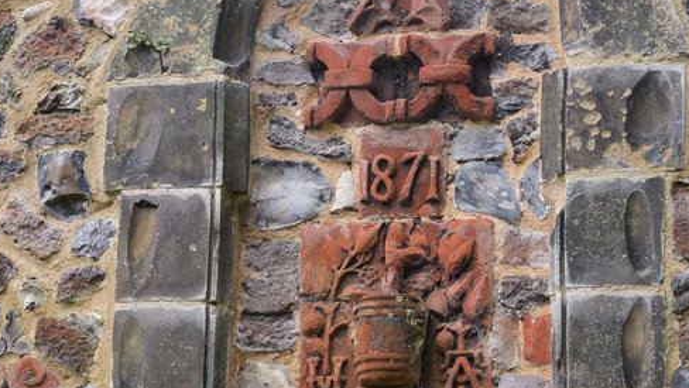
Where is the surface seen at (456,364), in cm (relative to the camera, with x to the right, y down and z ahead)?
(33, 49, 591)

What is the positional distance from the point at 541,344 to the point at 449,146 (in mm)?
672

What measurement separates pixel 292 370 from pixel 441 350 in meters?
0.44

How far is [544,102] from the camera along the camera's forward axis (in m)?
6.00

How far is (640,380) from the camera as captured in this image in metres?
5.63

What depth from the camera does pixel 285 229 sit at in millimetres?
6121

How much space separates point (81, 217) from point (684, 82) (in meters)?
1.83

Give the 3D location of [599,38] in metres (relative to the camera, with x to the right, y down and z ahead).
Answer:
(0.74, -0.45, 5.94)

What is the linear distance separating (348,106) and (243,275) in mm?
604

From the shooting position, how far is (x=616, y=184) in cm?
579

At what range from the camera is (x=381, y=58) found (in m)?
6.18

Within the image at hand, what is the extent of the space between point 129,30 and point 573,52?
136 cm

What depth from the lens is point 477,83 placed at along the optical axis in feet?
20.1

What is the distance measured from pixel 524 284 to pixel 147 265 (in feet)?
3.62

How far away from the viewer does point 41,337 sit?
239 inches

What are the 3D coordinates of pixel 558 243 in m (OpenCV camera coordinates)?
(0.61, 0.14, 5.83)

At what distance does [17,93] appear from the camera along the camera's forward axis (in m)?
6.31

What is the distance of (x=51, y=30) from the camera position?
6.35 metres
